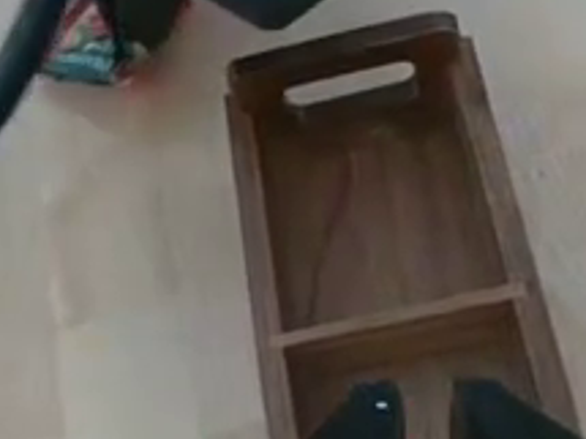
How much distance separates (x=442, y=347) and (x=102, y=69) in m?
0.171

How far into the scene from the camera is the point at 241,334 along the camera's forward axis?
0.974 feet

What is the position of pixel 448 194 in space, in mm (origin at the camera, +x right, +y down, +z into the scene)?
(53, -8, 299)

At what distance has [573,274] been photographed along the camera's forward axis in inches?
10.96

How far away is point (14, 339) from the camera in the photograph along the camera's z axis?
0.315 metres

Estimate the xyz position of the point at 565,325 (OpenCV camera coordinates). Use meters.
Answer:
(0.086, 0.033, 0.272)

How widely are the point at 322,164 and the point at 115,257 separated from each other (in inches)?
3.19

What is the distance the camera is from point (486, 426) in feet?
0.285

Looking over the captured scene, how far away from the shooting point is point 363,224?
302 mm

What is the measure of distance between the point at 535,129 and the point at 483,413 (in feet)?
0.741

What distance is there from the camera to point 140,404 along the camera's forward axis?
0.966 feet

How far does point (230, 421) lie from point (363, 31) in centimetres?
13.3

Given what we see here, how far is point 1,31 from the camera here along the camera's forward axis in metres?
0.373

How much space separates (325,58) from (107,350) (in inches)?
4.86

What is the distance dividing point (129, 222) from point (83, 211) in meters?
0.020

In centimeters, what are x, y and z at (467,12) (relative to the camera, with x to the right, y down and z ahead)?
(6.5, -7.6, 32.7)

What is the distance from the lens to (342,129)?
0.318 m

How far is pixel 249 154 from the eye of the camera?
0.289 m
